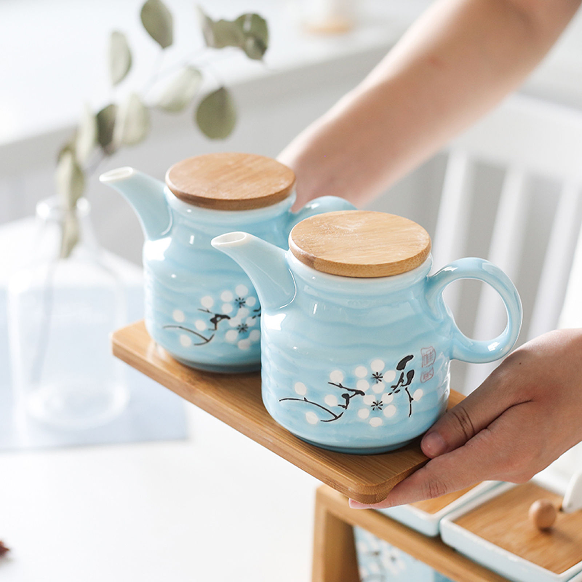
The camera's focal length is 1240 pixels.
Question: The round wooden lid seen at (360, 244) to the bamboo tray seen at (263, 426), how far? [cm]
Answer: Around 12.2 cm, point to point.

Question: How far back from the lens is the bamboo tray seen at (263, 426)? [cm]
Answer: Looks like 67.4 cm.

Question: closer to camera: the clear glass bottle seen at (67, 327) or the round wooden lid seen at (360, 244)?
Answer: The closer one is the round wooden lid.

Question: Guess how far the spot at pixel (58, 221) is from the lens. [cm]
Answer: Somewhere near 95.0 cm.

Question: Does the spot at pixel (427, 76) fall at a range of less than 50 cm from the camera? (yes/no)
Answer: no

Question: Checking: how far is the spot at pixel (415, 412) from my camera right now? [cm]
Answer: Roughly 63.7 cm from the viewpoint.

